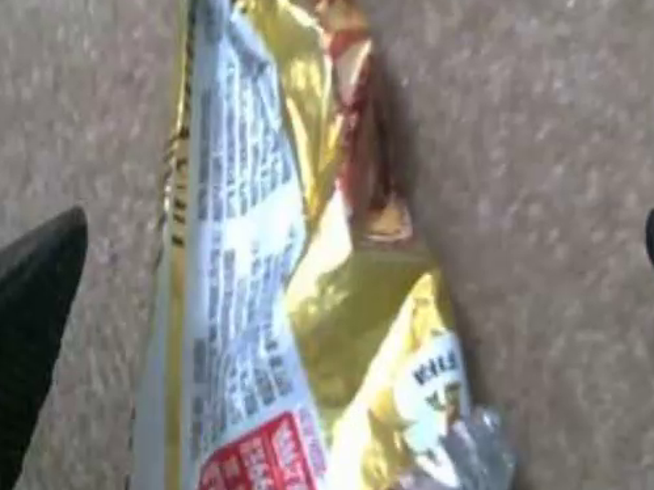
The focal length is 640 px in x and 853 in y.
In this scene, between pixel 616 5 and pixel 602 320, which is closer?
pixel 602 320

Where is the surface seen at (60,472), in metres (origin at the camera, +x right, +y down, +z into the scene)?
(-0.067, 0.043, 0.158)

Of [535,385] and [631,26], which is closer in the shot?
[535,385]

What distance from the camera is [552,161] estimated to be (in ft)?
0.593

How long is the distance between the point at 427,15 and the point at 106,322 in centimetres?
11.9

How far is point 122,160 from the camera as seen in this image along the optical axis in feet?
0.609

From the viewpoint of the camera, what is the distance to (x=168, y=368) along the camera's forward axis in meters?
0.153

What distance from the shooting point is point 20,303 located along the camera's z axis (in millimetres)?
95

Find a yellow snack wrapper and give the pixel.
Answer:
(295, 301)

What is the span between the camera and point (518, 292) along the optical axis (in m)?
0.166

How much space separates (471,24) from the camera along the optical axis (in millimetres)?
200

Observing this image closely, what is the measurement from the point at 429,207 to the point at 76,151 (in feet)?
0.343

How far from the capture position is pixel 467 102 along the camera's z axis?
0.626ft

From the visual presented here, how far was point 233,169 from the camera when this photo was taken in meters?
0.162

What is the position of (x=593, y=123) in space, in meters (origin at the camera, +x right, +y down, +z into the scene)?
(0.076, -0.026, 0.184)

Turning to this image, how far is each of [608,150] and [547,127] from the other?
0.017m

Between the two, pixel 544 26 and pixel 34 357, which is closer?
pixel 34 357
